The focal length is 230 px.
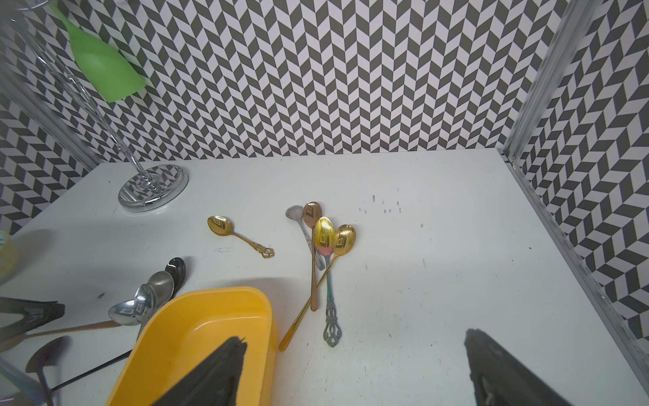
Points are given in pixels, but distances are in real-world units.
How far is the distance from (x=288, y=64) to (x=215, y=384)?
0.537 m

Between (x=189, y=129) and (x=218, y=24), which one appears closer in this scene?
(x=218, y=24)

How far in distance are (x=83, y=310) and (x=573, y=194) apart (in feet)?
2.880

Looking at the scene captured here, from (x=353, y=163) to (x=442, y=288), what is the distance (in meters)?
0.347

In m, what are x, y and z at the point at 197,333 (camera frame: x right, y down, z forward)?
(-0.214, 0.166, 0.334)

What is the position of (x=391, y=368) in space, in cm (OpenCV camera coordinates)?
(6.4, 19.1, 29.7)

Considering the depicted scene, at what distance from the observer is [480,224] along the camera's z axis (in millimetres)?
437

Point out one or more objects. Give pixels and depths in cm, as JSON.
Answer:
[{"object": "box", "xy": [197, 333], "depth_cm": 33.3}]

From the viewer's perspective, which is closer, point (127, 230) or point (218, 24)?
point (218, 24)

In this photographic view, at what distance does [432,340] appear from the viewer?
1.034 ft

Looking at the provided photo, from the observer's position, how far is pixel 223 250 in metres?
0.432

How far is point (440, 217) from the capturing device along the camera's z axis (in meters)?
0.454

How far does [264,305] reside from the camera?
1.027 feet

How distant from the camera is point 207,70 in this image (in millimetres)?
494

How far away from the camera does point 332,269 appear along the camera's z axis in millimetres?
394

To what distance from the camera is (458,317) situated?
332mm

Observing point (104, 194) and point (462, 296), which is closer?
point (462, 296)

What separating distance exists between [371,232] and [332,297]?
0.139 metres
